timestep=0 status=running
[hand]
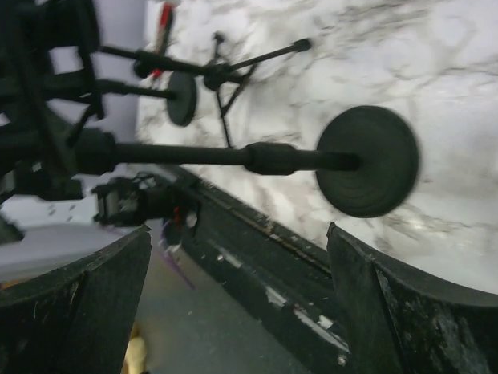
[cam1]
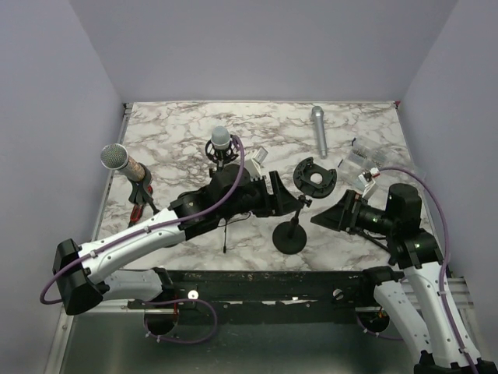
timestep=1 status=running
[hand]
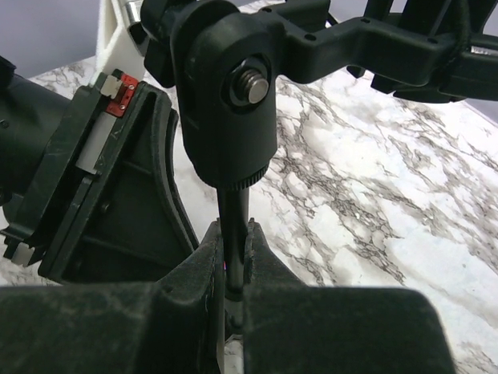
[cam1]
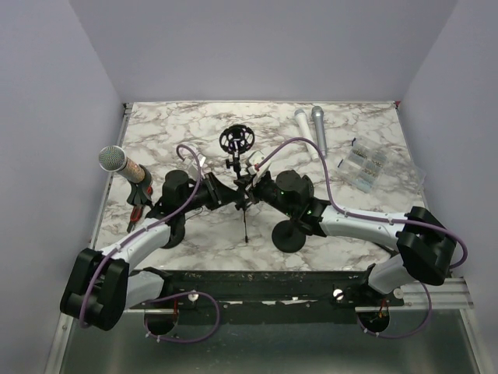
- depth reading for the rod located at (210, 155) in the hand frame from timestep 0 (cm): 19.5
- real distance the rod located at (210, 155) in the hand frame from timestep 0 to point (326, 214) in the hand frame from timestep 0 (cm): 19.8
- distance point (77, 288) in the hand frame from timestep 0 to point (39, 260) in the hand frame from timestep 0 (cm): 83.2
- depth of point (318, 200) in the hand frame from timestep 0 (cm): 35.9
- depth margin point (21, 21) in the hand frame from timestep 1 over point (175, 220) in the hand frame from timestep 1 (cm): 30.9
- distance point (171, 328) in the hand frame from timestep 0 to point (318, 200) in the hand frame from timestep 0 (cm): 49.8
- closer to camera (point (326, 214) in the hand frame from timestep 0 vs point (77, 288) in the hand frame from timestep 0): point (77, 288) in the hand frame from timestep 0
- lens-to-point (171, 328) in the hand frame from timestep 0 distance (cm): 67.8
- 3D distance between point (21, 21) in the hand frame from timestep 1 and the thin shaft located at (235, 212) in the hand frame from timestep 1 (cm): 53.7
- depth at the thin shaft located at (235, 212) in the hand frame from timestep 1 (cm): 12.3
